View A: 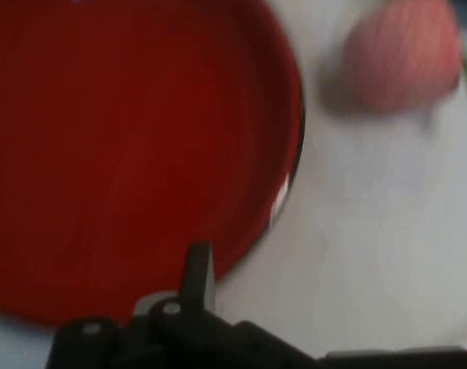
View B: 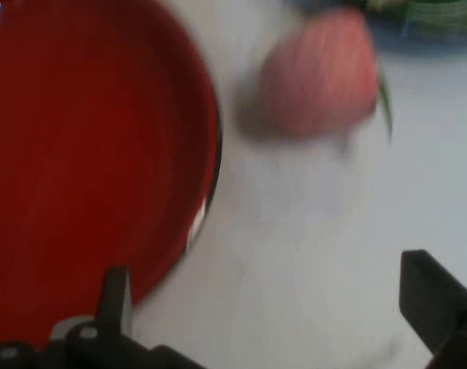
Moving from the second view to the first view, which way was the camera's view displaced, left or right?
left

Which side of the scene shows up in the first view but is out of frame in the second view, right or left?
left

